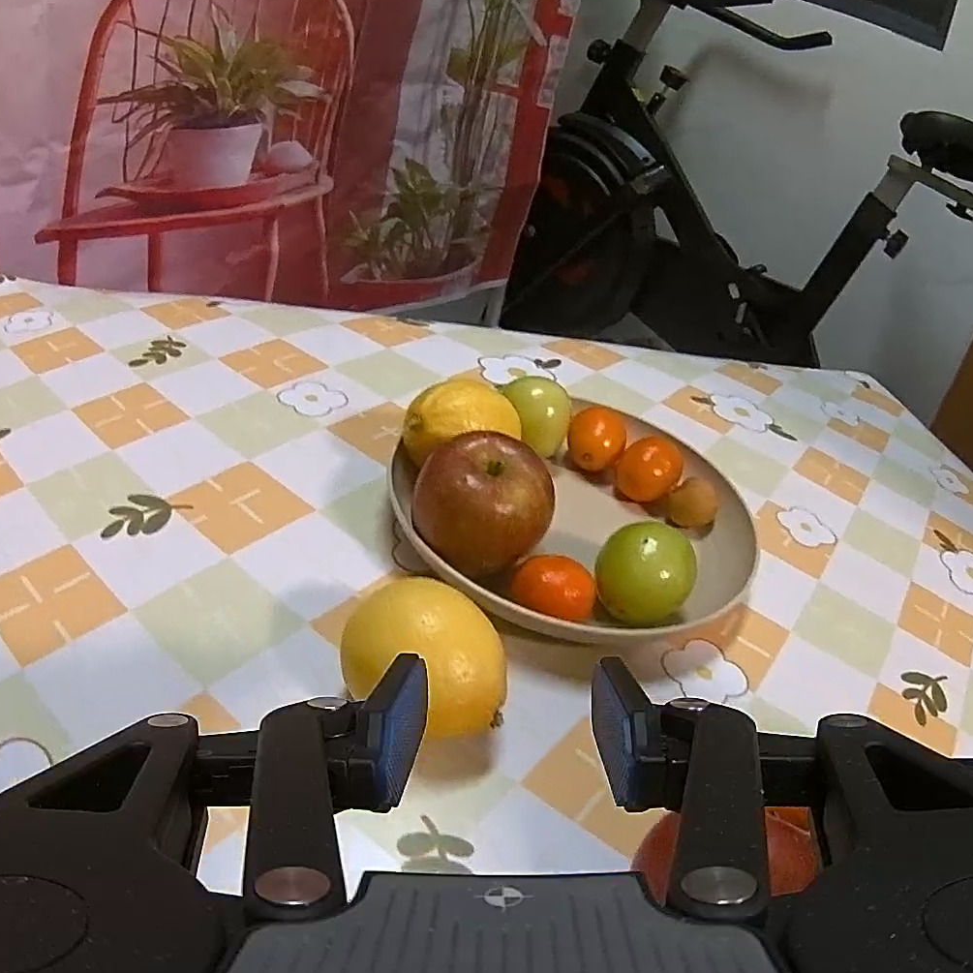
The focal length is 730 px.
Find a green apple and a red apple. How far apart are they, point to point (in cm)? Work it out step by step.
Green apple: at (646, 565), depth ≈ 31.1 cm
Red apple: at (484, 496), depth ≈ 30.2 cm
Difference across the image ≈ 7.6 cm
Depth difference = 31.1 - 30.2 = 0.9 cm
Distance = √(difference across the image² + depth difference²) = √(7.6² + 0.9²) = 7.7 cm
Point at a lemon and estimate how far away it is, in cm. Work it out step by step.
Pixel: (425, 618)
Opposite edges: (350, 614), (506, 697)
Size in pixels = √((506 - 350)² + (697 - 614)²) = 177 px
True size ≈ 6.2 cm
Depth = focal length × true size / size in pixels = 730 × 6.2 / 177 = 25.6 cm
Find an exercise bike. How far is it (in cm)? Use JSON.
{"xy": [592, 264], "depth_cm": 145.0}
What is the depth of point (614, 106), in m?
1.288
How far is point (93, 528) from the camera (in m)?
0.310
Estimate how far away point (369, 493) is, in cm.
37.7
